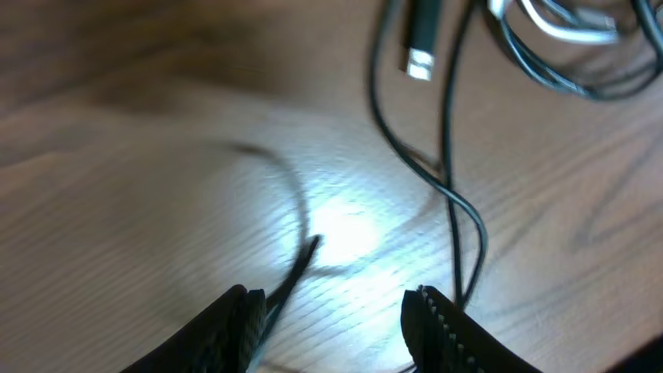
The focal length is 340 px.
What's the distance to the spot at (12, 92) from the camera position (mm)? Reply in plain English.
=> 138 mm, roughly.
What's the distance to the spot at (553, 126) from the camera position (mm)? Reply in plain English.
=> 207 mm, roughly.
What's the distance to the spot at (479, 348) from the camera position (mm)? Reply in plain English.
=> 62 mm, roughly.
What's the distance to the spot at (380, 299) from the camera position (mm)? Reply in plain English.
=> 216 mm, roughly.
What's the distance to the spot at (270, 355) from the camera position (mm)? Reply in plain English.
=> 210 mm, roughly.
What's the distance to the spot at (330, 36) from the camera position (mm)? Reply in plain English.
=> 161 mm, roughly.
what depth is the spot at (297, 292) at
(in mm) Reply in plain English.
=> The depth is 200 mm.
